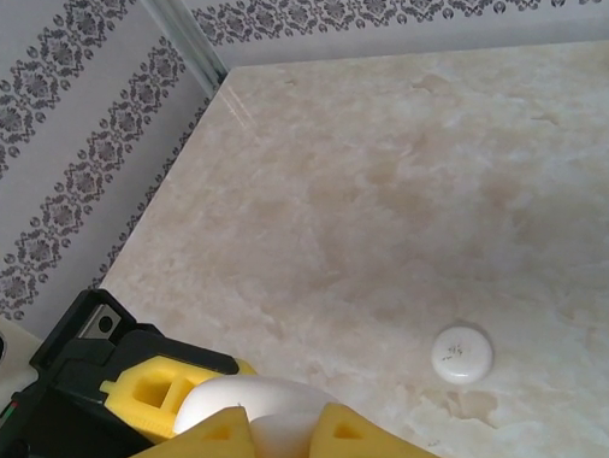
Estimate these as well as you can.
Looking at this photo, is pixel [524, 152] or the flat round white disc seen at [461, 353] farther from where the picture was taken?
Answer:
Pixel [524, 152] is further away.
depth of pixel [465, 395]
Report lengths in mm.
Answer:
The depth is 393 mm.
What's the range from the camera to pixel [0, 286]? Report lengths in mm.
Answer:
Roughly 610 mm.
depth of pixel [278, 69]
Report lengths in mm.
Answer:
The depth is 771 mm.
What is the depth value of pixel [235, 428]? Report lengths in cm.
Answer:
Looks like 8.0 cm.
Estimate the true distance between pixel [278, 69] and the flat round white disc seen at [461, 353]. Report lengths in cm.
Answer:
Just about 54.8 cm.
